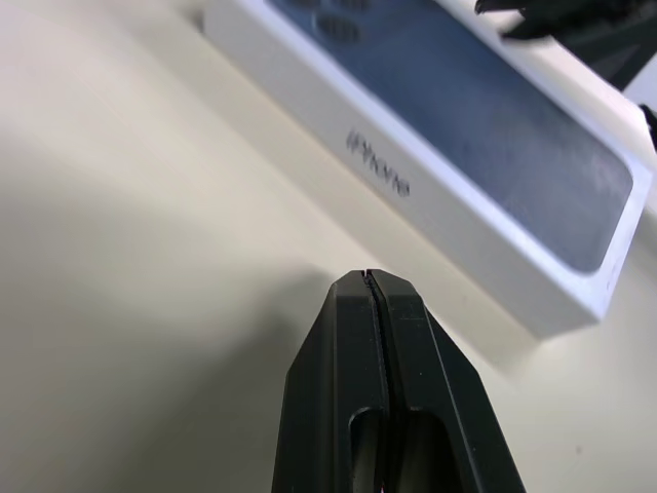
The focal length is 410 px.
camera proximity the surface at (593, 154) vs the surface at (407, 145): surface at (407, 145)
camera proximity the surface at (400, 339) vs the surface at (509, 244): surface at (400, 339)
camera proximity the surface at (228, 74) vs the surface at (386, 367): surface at (386, 367)
the surface at (206, 57) range from camera (cm): 15.0
